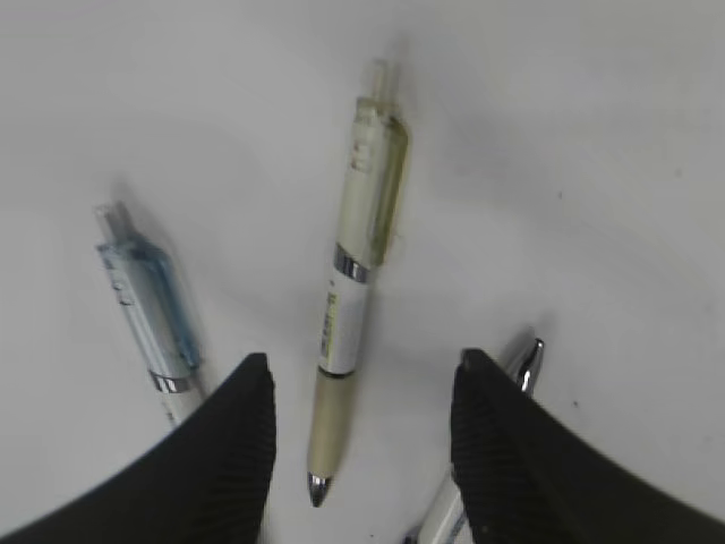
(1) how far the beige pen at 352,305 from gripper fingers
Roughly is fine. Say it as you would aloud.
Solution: forty-four millimetres
